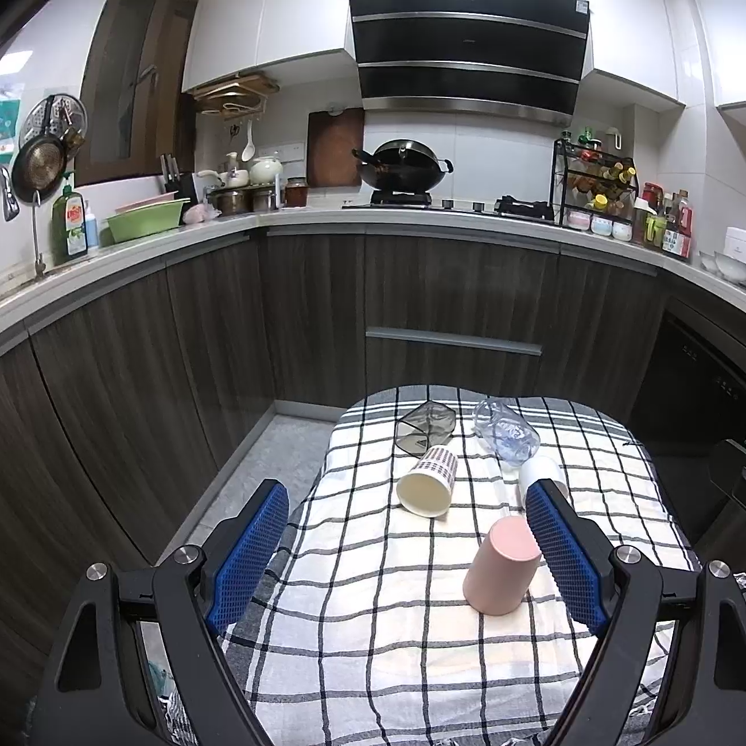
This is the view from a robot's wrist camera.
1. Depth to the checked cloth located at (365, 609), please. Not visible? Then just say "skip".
About 0.331 m
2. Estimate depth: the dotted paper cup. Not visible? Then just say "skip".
About 0.433 m
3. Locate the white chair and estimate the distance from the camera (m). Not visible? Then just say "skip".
skip
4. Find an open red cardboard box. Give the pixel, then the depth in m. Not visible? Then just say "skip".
skip
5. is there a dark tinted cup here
Yes
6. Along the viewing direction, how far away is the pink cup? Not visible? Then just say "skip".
About 0.292 m
